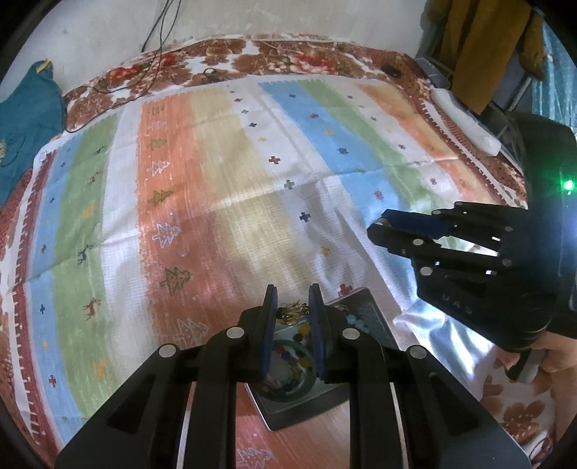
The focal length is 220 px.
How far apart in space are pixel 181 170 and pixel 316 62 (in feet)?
2.158

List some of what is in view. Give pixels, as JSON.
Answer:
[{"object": "lit green indicator", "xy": [569, 185]}]

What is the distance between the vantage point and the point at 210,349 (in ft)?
0.225

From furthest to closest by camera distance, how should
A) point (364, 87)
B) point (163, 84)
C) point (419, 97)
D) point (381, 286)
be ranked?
1. point (419, 97)
2. point (364, 87)
3. point (163, 84)
4. point (381, 286)

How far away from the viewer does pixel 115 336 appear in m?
0.183

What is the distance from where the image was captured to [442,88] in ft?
2.231

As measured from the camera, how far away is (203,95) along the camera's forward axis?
434 millimetres

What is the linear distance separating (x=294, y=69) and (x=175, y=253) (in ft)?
2.251

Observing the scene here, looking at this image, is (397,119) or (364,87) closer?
(397,119)

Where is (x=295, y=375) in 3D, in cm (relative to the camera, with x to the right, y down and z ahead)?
(0.4, 14.8, 20.7)

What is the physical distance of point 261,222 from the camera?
0.294 m

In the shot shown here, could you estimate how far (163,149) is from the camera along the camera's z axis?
13.01 inches

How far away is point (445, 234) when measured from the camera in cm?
13.8

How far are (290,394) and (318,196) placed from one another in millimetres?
269

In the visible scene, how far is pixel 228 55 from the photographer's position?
53.3 centimetres

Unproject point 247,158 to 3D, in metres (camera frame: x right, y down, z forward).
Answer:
(-0.073, -0.130, 0.344)

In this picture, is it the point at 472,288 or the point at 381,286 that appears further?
the point at 381,286

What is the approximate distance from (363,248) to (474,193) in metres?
0.448
